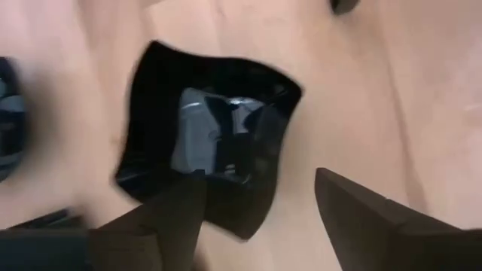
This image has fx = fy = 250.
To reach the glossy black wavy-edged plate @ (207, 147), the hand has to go left.
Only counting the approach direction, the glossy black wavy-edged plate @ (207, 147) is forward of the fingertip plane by 0.3 inches.
